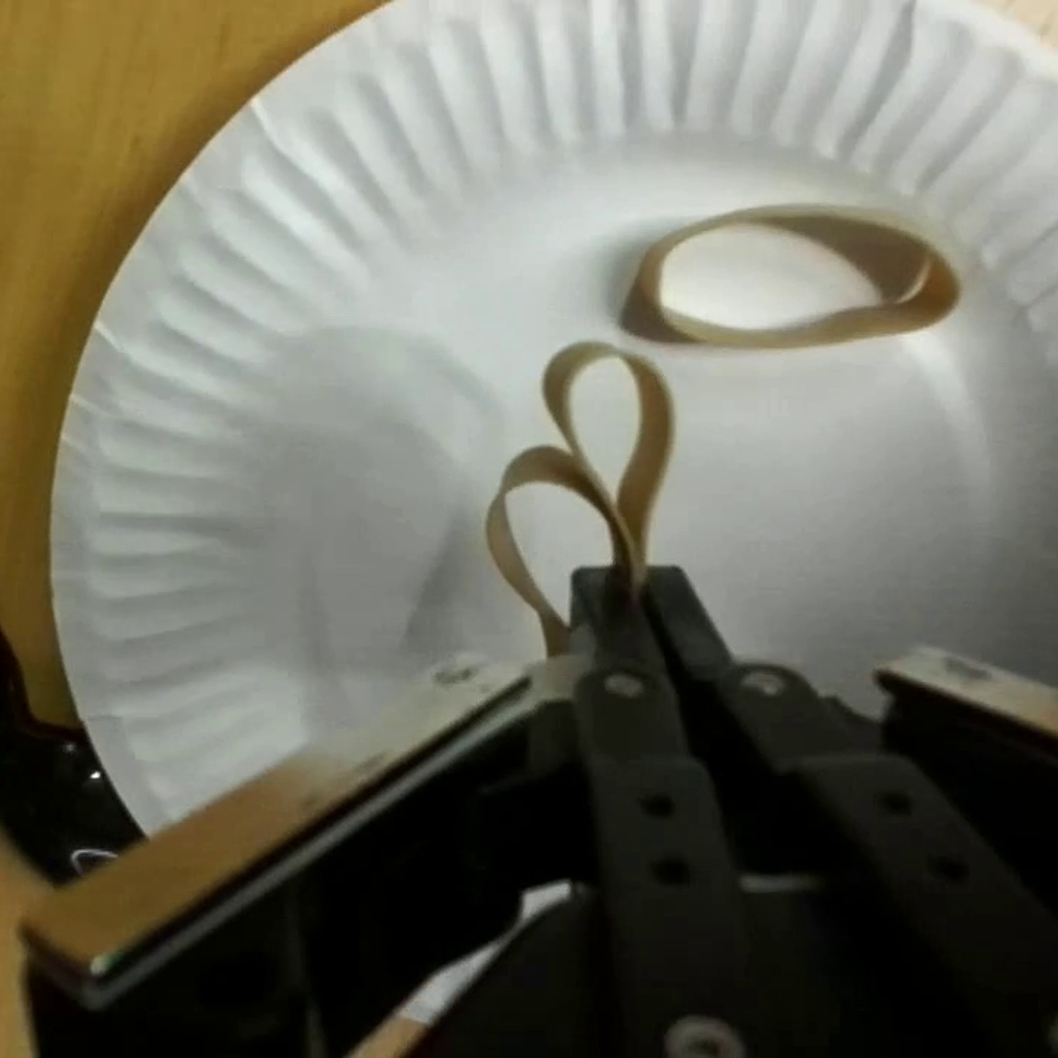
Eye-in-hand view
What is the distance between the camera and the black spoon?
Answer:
22.8 cm
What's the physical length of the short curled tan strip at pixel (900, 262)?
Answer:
5.8 cm
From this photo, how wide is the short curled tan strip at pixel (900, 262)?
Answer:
2.6 cm
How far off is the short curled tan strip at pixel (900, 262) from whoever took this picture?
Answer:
19.6 cm
